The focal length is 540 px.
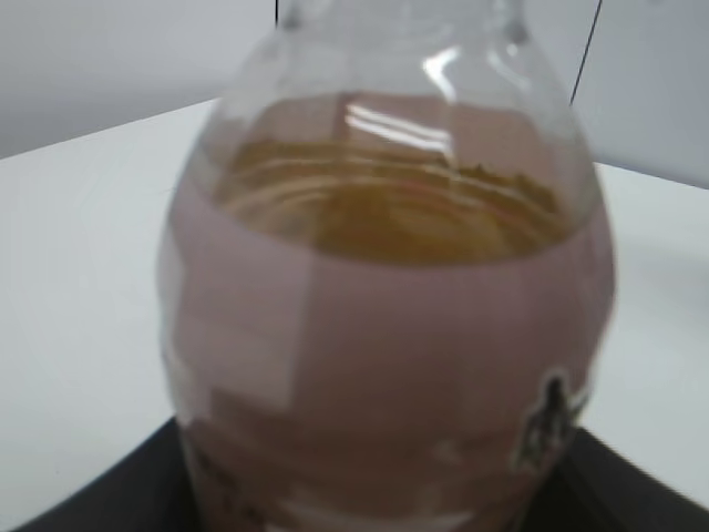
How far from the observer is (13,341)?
260mm

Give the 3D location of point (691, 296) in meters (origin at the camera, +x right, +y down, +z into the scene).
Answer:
(0.223, 0.032, 0.363)

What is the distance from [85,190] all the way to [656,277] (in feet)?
1.35

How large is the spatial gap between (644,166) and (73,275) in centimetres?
54.0

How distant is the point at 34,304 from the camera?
285 millimetres

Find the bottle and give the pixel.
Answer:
(388, 321)

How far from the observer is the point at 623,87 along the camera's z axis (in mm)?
551

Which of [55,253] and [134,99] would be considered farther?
[134,99]

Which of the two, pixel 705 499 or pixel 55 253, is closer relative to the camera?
pixel 705 499

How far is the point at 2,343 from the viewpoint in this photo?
259mm

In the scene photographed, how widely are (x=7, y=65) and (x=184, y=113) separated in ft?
0.52

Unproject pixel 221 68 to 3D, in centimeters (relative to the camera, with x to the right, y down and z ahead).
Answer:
(-17.2, -23.1, 70.3)

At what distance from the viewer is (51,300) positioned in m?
0.29

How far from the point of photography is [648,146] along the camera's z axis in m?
0.56

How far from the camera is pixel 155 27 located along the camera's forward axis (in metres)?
0.62

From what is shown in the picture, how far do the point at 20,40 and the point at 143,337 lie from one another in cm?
39.0

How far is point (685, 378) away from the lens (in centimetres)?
29.1

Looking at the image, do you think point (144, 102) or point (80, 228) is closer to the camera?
point (80, 228)
